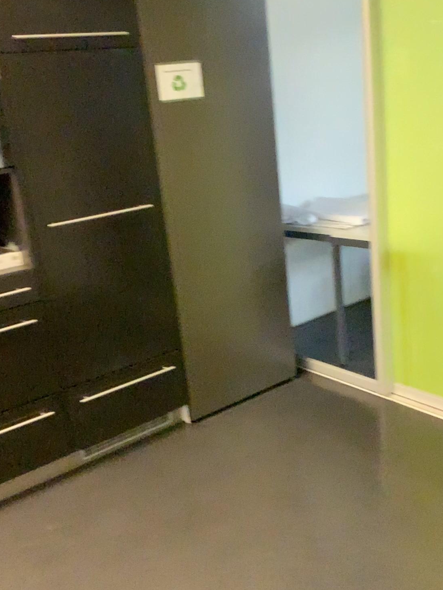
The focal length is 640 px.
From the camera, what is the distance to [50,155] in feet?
7.79

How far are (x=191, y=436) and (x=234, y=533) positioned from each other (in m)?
0.74

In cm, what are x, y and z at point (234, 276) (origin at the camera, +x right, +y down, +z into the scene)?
(6, -9, 303)

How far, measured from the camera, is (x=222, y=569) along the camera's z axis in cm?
202

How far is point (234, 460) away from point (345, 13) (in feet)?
9.14

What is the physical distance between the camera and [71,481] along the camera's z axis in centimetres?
259

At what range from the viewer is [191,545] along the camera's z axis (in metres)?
2.14

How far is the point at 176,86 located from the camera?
105 inches

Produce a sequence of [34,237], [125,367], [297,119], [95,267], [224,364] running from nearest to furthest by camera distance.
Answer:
1. [34,237]
2. [95,267]
3. [125,367]
4. [224,364]
5. [297,119]

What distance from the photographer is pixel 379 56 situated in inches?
103

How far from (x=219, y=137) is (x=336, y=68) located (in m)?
1.61

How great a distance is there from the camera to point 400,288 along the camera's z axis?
291 centimetres

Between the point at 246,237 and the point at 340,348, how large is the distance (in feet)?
3.41

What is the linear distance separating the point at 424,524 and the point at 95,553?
3.57 ft

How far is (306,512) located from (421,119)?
5.11 ft

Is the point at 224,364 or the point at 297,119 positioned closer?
the point at 224,364

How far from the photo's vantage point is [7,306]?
2.37 m

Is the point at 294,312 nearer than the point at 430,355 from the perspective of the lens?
No

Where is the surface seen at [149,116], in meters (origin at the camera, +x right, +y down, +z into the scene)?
(-0.29, -0.73, 2.60)

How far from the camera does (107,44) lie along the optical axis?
2430 mm

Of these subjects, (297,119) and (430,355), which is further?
(297,119)

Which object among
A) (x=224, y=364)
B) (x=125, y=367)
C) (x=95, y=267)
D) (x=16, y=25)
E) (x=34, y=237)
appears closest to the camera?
(x=16, y=25)

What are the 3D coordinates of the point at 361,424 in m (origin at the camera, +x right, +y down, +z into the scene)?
(0.61, 0.56, 2.83)
